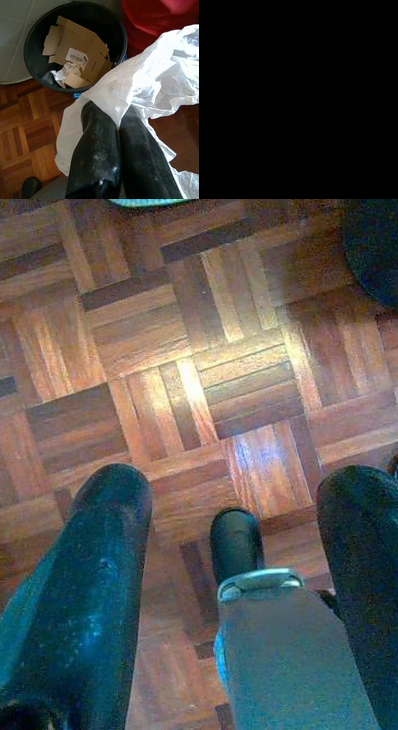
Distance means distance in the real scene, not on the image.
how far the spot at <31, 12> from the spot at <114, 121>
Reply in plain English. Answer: ~54.4 cm
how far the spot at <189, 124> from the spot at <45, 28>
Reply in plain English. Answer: ~64.0 cm
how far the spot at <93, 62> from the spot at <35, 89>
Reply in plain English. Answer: ~36.5 cm
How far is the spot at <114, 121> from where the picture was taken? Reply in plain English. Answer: 6.6 cm.
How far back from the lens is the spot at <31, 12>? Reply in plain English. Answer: I'd say 49.6 cm.
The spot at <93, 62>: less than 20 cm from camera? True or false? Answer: false
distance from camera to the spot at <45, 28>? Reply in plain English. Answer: About 53.5 cm from the camera.
